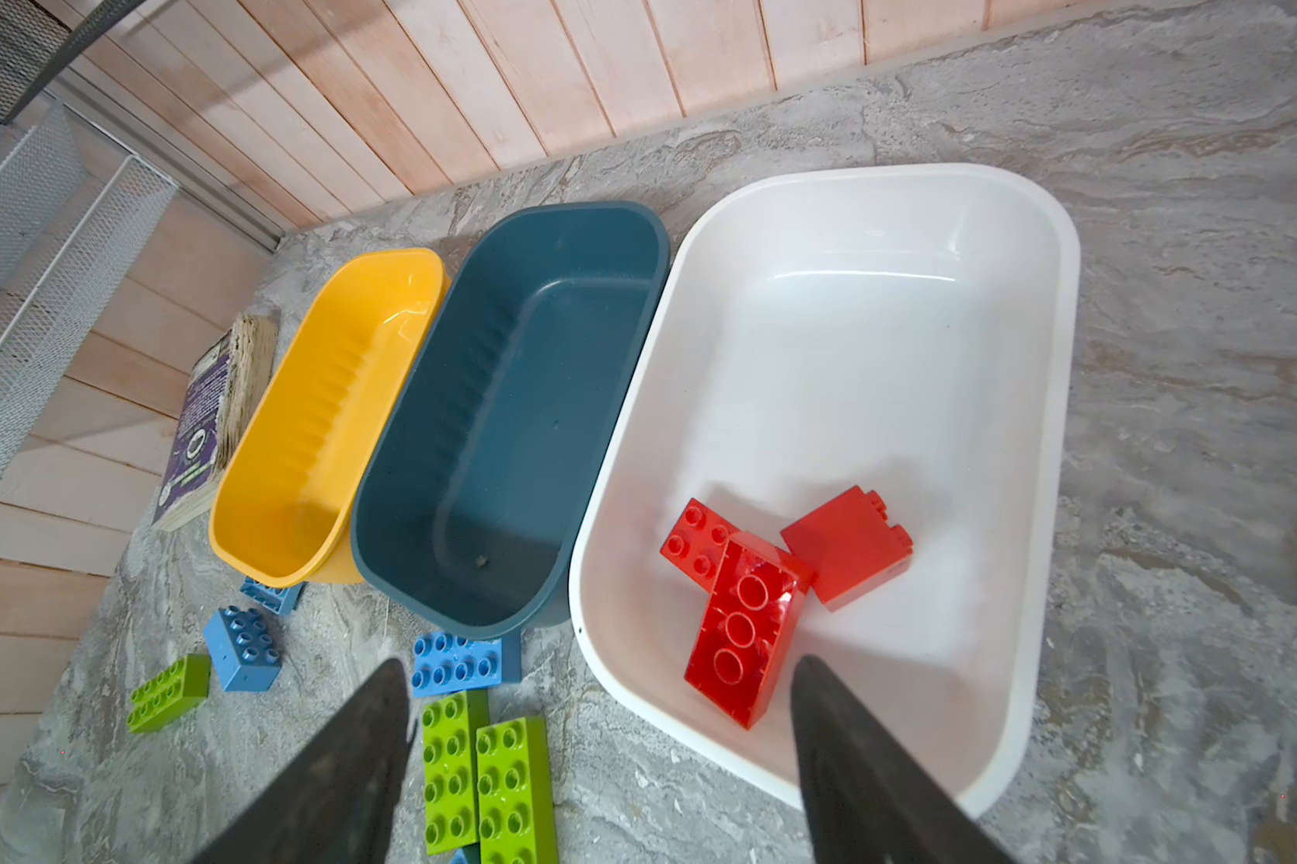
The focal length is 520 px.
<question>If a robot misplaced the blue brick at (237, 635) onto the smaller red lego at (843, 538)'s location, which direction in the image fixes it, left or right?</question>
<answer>Left</answer>
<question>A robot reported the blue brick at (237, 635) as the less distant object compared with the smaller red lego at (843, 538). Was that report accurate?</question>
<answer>No</answer>
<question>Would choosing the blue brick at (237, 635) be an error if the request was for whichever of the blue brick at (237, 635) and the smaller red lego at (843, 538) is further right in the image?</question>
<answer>Yes</answer>
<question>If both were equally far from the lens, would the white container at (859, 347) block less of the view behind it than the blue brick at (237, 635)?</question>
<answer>No</answer>
